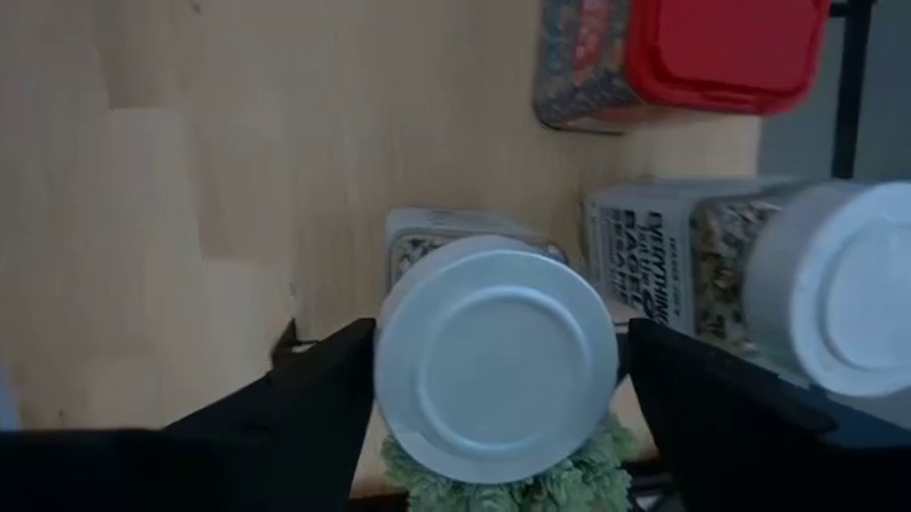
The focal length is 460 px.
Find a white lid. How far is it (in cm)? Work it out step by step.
Pixel: (494, 367)
Edge pixels: (377, 342), (614, 380)
Size in pixels = √((614 − 377)² + (380 − 342)²) = 240 px
Actual size ≈ 4.7 cm
Depth = focal length × actual size / size in pixels = 460 × 4.7 / 240 = 9.0 cm
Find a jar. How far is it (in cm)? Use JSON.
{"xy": [760, 262], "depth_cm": 9.7}
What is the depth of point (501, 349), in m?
0.086
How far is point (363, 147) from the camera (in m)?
0.313
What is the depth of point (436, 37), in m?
0.171
